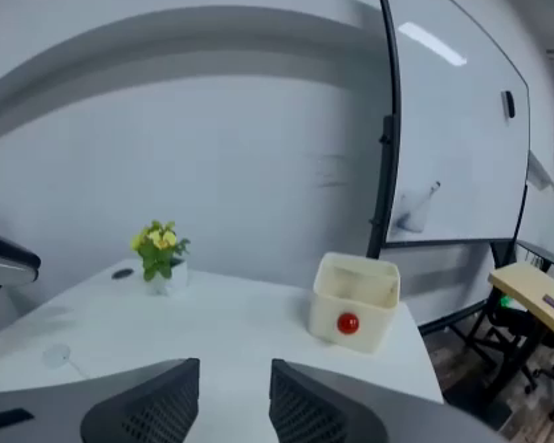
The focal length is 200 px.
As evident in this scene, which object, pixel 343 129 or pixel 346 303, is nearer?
pixel 346 303

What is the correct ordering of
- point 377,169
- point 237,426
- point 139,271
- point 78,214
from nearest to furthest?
point 237,426 → point 139,271 → point 78,214 → point 377,169

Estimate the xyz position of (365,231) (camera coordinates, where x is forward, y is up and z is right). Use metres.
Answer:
(0.895, -0.036, 0.400)

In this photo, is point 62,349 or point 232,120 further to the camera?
point 232,120

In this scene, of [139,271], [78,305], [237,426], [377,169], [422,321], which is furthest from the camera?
[422,321]

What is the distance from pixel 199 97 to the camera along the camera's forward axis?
1.992 ft

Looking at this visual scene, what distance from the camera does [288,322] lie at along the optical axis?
31.6 cm

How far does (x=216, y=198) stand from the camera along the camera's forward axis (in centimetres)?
69.6

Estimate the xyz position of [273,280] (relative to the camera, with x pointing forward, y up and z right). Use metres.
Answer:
(0.831, -0.251, -0.010)

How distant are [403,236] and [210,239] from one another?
641mm

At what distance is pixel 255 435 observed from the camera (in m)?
0.132

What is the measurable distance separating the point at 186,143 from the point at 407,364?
0.793 metres

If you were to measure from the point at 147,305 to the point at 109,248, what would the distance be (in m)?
0.482

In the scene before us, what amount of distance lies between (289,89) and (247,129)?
0.699ft

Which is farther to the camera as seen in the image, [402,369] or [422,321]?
[422,321]

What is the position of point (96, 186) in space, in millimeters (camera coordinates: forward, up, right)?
(552, 161, -637)

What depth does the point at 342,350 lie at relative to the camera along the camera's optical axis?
258 millimetres

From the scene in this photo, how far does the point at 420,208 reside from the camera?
49.3cm

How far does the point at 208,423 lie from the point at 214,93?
0.822 meters

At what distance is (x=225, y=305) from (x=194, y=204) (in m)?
0.443

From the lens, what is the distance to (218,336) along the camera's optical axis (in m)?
0.273

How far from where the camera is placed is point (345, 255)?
1.146 ft

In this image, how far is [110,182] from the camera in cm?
56.9
